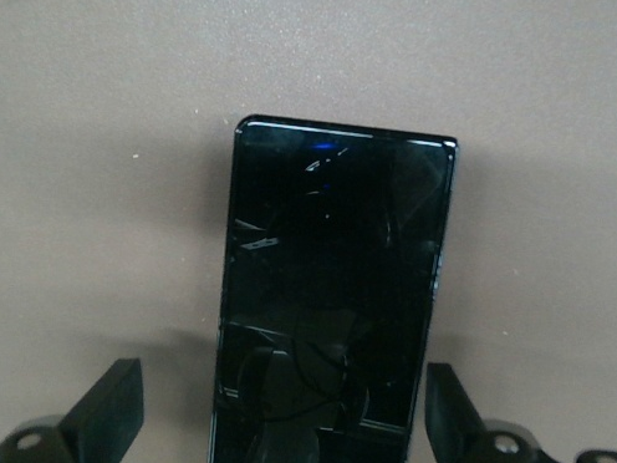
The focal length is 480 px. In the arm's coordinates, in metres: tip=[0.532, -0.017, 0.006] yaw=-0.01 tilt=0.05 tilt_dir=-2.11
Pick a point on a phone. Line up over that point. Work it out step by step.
Phone: at (337, 205)
Spot straight below the gripper: (288, 373)
Gap right in the image ≈ 0.017 m
Gap up in the image ≈ 0.058 m
Image right, in the arm's axes = (cos(yaw), sin(yaw)) = (cos(-0.01), sin(-0.01)) = (1.000, -0.010)
Image up, in the arm's axes = (-sin(yaw), cos(yaw)) = (0.010, 1.000)
Move = gap right × image right + gap up × image up = 0.017 × (1.000, -0.010) + 0.058 × (0.010, 1.000) = (0.018, 0.058) m
Target = tip + move = (0.532, -0.017) + (0.018, 0.058) = (0.550, 0.041) m
Distance to move = √(0.018² + 0.058²) = 0.061 m
Already lined up (within 0.02 m)? 0.061 ≥ 0.02, so no
